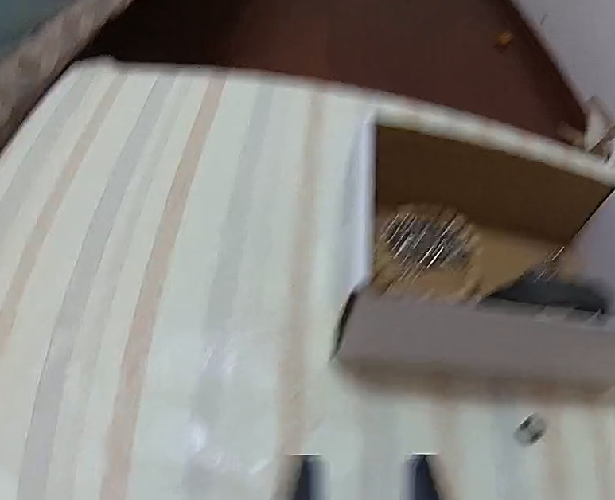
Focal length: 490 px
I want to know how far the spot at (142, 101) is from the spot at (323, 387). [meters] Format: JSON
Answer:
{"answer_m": 0.269}
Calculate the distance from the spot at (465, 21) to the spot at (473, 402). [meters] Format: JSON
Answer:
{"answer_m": 1.765}
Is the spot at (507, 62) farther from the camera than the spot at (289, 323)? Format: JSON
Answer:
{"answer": true}
